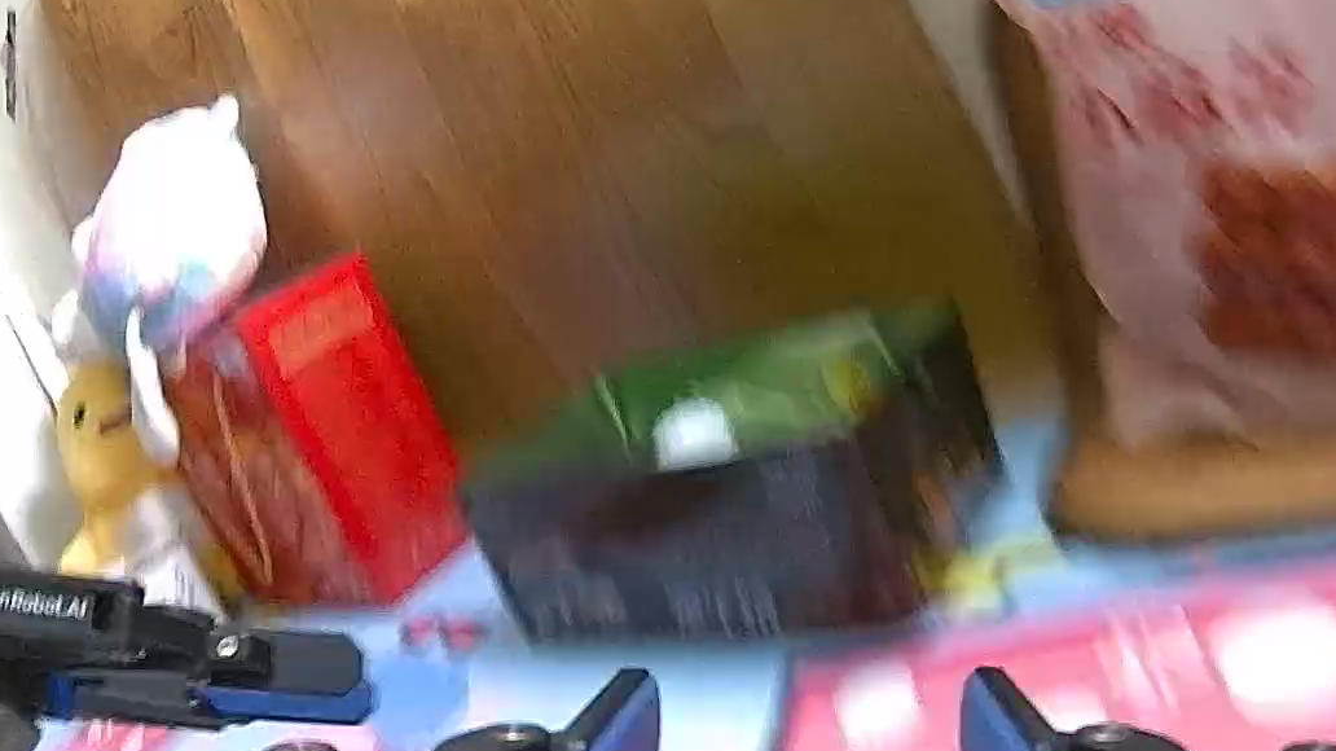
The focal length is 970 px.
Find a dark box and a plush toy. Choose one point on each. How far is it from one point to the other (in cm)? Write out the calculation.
Dark box: at (726, 538), depth ≈ 35.7 cm
Plush toy: at (170, 227), depth ≈ 48.8 cm
Gap across the image ≈ 39.8 cm
Depth gap = 48.8 − 35.7 = 13.1 cm
Straight-line distance = √(gap across the image² + depth gap²) = √(39.8² + 13.1²) = 41.9 cm
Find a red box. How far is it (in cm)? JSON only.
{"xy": [338, 421], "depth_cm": 51.5}
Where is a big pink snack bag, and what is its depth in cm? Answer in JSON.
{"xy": [1322, 110], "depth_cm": 28.6}
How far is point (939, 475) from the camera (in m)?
0.365
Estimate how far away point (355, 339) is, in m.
0.529
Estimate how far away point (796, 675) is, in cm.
33.8
